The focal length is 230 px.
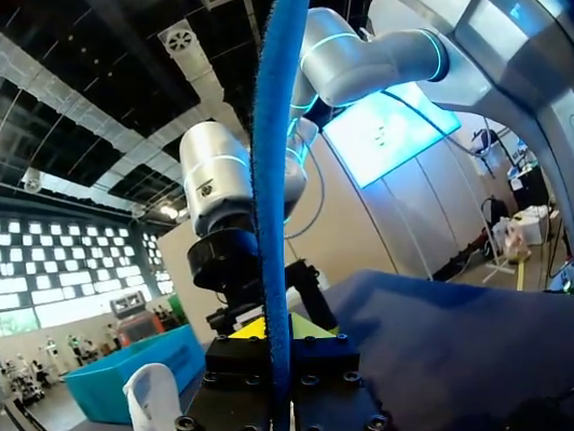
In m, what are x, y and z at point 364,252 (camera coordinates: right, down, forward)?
(0.714, 0.334, 2.008)

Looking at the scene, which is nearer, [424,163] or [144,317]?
[424,163]

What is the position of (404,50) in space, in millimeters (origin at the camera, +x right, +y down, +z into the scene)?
(211, -301, 291)

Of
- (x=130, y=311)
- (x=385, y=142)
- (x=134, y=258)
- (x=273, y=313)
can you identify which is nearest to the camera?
(x=273, y=313)

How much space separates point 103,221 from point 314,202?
7.929 meters

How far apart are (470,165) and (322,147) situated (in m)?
1.777

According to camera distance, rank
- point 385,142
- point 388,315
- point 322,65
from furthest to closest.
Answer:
point 385,142 > point 388,315 > point 322,65

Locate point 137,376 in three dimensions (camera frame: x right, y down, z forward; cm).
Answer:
(-9.9, 10.4, 9.7)

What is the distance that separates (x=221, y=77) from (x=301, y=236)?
4879mm

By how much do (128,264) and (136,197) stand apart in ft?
7.771

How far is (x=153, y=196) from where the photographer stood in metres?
7.318

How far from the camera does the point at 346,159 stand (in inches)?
74.86

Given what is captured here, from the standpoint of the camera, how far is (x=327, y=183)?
2135mm

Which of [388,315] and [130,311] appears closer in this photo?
[388,315]

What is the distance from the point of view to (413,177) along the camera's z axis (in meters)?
2.057

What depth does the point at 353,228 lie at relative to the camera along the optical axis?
6.725 ft

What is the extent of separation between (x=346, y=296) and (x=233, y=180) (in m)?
0.552

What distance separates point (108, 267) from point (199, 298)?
234.37 inches

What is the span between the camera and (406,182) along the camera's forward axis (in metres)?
2.063

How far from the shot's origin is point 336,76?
298mm

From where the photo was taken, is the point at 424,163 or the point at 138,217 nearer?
the point at 424,163

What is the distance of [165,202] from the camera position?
7503mm

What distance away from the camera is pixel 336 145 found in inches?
75.82
